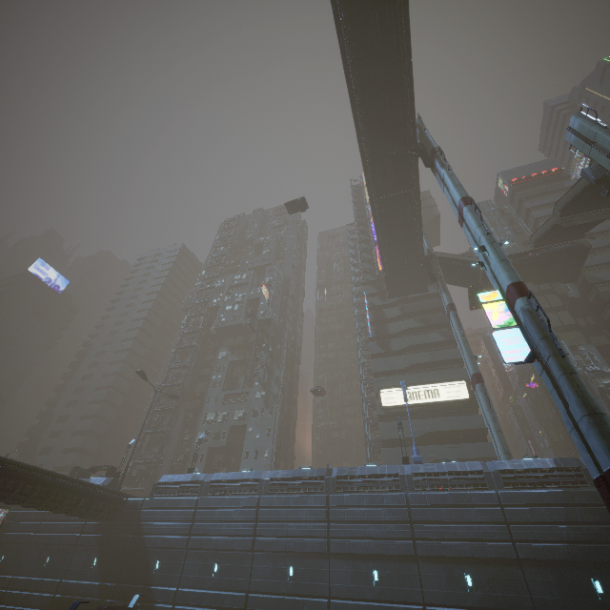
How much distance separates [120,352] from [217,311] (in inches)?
1008

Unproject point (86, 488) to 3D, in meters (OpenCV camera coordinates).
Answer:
(-19.70, 16.52, 27.47)

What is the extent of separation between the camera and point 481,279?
41.0 m

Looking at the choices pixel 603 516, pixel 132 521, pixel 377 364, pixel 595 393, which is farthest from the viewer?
pixel 377 364

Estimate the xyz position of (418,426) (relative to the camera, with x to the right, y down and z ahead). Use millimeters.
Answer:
(13467, 14369, 36062)

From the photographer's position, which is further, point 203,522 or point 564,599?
point 203,522

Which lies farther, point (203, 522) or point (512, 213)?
point (512, 213)

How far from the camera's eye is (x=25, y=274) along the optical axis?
78750 millimetres

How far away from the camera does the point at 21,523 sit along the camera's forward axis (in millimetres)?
31359

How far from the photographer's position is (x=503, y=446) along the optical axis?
24766 millimetres

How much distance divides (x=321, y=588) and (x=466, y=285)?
38.9 m

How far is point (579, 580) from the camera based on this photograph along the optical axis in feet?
57.2

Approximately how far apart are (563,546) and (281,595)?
18402mm

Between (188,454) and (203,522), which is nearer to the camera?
(203,522)

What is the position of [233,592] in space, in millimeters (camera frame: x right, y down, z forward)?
(-5231, 20890, 22172)

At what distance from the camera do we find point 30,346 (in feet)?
252

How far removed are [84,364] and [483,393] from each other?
258 feet

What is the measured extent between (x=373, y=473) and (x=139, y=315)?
2748 inches

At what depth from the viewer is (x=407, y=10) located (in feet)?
82.2

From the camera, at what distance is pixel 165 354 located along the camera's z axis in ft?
256

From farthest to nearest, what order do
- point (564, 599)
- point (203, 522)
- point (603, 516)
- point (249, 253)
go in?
point (249, 253), point (203, 522), point (603, 516), point (564, 599)

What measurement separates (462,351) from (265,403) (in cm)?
2960

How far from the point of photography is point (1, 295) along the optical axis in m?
73.1
